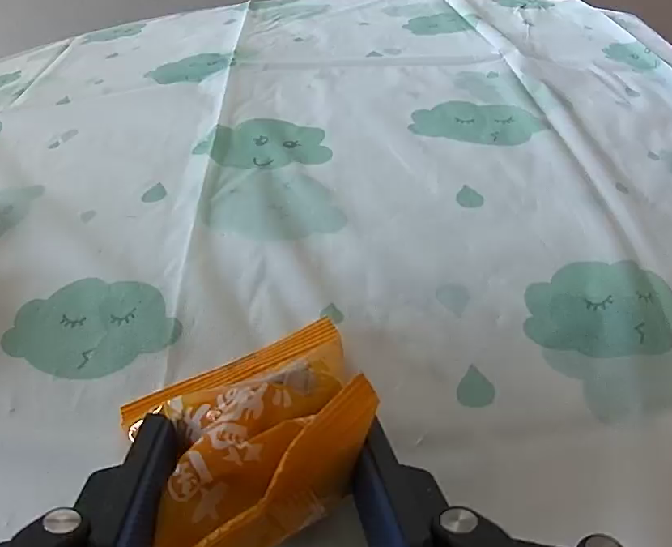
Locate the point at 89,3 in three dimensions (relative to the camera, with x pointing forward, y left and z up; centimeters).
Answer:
(91.6, 53.5, 63.1)

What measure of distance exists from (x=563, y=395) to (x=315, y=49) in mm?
264

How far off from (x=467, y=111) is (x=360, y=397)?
190mm

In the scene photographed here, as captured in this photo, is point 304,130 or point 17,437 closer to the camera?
point 17,437

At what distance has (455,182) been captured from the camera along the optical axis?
0.201 metres

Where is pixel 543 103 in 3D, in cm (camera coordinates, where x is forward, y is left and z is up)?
(24.9, -11.8, 9.4)

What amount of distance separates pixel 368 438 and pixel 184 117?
0.215 meters

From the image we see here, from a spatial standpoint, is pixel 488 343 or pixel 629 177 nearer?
pixel 488 343

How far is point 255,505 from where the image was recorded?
3.50 inches

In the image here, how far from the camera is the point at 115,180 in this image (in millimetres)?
218

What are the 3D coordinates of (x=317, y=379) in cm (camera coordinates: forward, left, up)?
(10.8, 0.4, -2.3)

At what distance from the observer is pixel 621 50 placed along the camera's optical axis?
0.311 m

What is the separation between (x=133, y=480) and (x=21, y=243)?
162 mm

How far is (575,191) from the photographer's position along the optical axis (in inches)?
7.72

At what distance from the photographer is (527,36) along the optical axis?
319mm

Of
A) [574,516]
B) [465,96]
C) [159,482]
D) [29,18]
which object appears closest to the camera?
[159,482]

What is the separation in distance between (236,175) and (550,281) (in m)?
0.136

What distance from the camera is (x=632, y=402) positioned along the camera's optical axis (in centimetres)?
13.0

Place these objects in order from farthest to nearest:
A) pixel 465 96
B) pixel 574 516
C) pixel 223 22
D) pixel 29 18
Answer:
pixel 29 18 > pixel 223 22 > pixel 465 96 > pixel 574 516

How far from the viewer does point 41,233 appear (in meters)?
0.195

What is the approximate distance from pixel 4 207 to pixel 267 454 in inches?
8.20

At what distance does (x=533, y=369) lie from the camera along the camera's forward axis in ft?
0.460

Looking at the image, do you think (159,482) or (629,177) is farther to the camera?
(629,177)
